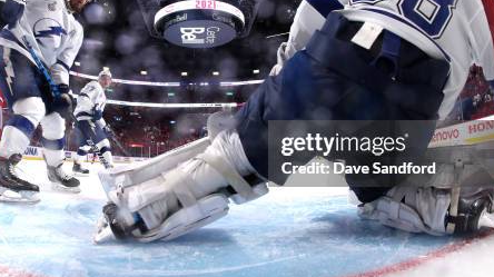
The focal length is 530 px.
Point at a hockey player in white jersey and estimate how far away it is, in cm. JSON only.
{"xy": [336, 79], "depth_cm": 186.0}
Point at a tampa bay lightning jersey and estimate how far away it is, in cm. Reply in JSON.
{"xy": [407, 10], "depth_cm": 193.4}
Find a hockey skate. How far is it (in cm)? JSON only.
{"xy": [477, 213], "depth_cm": 190.3}
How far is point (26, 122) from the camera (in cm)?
324.1
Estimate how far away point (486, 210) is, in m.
1.94
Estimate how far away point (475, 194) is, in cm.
195.5
